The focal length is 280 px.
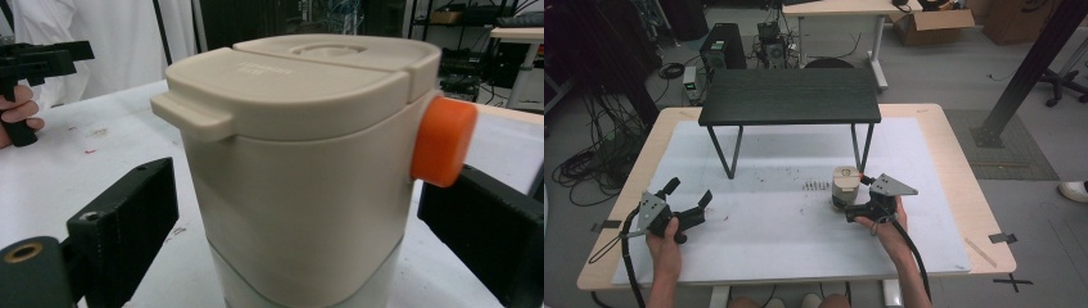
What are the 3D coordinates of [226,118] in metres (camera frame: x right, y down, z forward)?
(-0.007, -0.005, 0.043)

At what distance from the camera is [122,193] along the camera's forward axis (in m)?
0.071

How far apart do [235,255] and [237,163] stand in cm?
2.8

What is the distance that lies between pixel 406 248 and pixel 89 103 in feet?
1.677

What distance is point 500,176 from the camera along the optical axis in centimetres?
22.4

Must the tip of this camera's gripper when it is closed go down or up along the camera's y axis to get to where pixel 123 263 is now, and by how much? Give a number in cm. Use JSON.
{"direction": "down", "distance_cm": 2.0}

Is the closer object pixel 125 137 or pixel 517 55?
pixel 125 137

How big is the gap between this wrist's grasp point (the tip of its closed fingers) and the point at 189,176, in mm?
169

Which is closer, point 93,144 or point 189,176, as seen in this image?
point 189,176

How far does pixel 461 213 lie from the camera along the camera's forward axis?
0.077 metres

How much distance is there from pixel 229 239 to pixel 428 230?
166 millimetres

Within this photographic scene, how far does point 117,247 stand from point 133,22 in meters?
1.845

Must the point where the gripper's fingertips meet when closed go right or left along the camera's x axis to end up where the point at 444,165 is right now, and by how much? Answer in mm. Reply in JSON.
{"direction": "right", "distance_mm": 24}

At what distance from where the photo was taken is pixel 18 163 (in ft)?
0.993

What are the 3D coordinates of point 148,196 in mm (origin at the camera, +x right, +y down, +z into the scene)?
(-34, 12, 77)

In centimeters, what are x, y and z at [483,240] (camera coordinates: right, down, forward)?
(5.5, 2.3, 7.2)

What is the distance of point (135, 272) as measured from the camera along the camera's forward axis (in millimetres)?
71

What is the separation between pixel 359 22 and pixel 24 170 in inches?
94.68

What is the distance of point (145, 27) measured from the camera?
1.613 m

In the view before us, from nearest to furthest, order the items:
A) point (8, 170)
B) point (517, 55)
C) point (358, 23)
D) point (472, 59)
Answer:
1. point (8, 170)
2. point (517, 55)
3. point (358, 23)
4. point (472, 59)

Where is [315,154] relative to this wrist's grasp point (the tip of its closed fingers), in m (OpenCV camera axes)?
(-0.002, -0.006, -0.071)

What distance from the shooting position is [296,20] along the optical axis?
7.540 feet

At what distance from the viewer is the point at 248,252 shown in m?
0.060

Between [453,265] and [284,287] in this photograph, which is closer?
[284,287]

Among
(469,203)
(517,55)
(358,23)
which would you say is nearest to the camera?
(469,203)

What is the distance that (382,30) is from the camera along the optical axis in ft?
7.074

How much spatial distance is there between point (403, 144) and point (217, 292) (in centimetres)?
14.2
